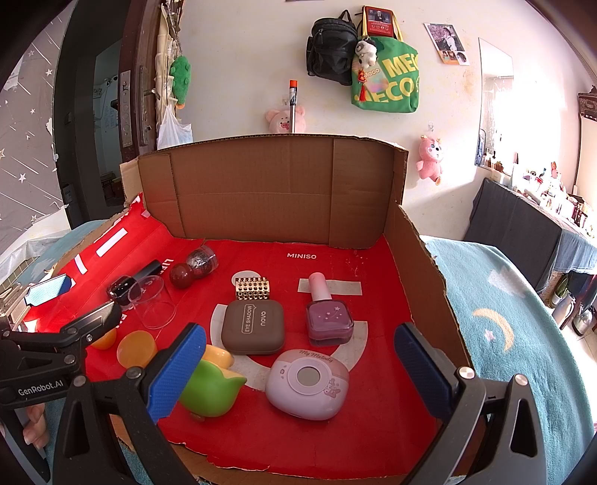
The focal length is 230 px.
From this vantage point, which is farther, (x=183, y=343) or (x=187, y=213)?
(x=187, y=213)

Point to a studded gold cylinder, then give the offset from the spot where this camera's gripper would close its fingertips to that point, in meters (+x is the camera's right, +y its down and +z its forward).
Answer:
[253, 289], offset (-0.040, -0.010, 0.063)

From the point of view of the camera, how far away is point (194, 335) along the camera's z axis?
0.314 feet

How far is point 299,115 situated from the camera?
2.992 ft

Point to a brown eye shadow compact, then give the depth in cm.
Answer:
(254, 327), 16.1 cm

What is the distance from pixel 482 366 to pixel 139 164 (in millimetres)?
474

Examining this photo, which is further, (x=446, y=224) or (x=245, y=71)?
(x=446, y=224)

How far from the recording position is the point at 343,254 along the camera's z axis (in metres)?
0.27

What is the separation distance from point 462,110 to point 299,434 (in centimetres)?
143.0

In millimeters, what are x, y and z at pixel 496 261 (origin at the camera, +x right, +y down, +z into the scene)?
(322, 3, 270)

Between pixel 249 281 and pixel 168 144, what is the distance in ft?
2.45

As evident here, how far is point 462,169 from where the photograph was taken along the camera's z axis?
0.97 meters

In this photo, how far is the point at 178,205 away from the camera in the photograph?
28.3 cm

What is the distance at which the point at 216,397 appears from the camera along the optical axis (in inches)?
4.21

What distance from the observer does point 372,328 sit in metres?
0.18

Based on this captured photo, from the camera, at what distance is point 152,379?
60mm

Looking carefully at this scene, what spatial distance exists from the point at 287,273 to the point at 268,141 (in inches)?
5.77

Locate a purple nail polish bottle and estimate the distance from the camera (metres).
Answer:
[328,313], 0.173 metres

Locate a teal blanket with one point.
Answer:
(515, 317)

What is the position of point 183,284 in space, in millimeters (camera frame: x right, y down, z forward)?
(-119, 25, 212)
